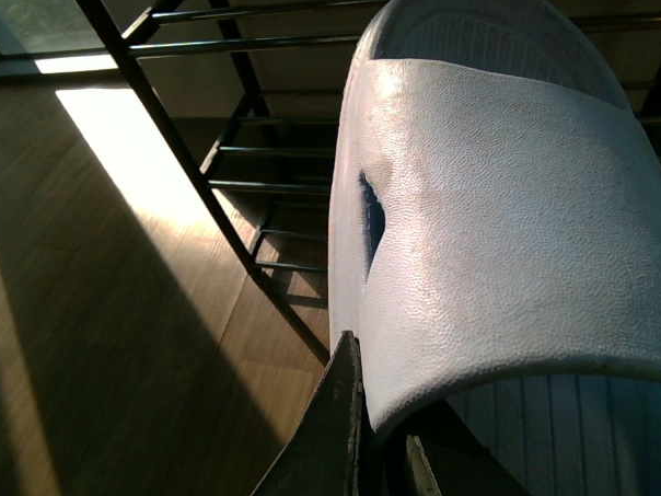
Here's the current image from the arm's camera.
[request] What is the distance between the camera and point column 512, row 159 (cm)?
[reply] 7.8cm
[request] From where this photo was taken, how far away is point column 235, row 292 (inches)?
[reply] 32.2in
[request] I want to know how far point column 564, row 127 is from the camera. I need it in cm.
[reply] 8.4cm
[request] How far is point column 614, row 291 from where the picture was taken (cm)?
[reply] 6.3cm
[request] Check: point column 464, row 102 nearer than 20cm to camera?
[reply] Yes
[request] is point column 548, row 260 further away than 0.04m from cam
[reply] Yes
